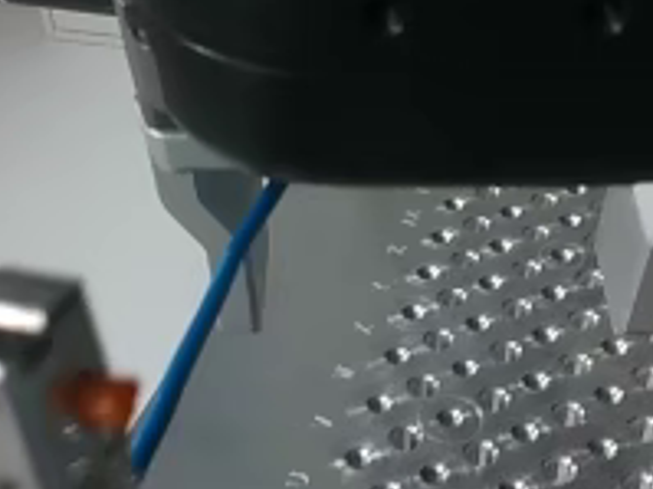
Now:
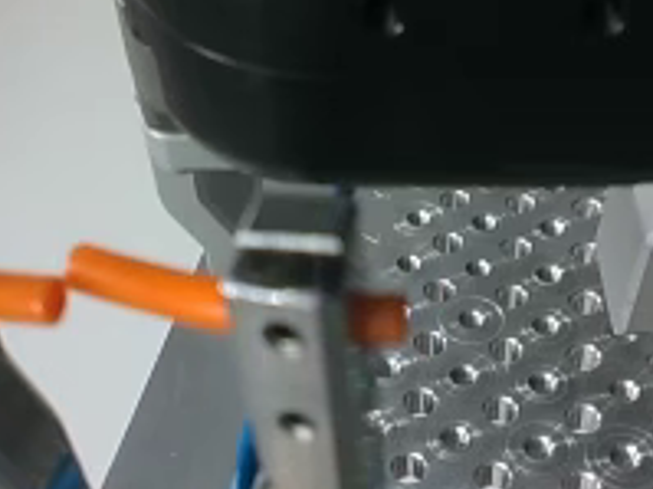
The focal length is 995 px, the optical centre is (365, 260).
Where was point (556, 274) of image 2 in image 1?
[542, 382]
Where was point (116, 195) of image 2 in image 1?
[162, 263]
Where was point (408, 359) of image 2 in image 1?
[380, 451]
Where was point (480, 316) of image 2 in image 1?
[459, 417]
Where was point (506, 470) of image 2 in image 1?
out of view
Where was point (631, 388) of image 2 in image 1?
out of view
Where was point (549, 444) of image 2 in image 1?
out of view
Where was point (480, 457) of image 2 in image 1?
out of view
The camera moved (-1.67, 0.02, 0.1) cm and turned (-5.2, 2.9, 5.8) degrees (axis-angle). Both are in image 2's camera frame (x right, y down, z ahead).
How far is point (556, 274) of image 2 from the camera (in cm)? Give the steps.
Match in image 1: (542, 382)
Lens distortion: small
With the camera's turn undone = (542, 382) rotated by (5.2, -2.9, -5.8) degrees = (496, 275)
Parallax in x = 496 − 556 = -60 px
Pixels from centre = 496 − 365 = 131 px
Depth = (focal length × move right − pixels from centre × move ahead) / parallax = (995 × (-1.67) − 131 × 0.1) / (-60) = (-1661.65 − 13.1) / (-60) = -1674.75 / (-60) = 27.9 cm
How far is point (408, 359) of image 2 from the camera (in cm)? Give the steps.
Match in image 1: (380, 451)
Lens distortion: small
With the camera's turn undone = (380, 451) rotated by (5.2, -2.9, -5.8) degrees = (344, 359)
Parallax in x = 344 − 408 = -64 px
Pixels from centre = 344 − 365 = -21 px
Depth = (focal length × move right − pixels from centre × move ahead) / parallax = (995 × (-1.67) − (-21) × 0.1) / (-64) = (-1661.65 − (-2.1)) / (-64) = -1659.55 / (-64) = 25.9 cm
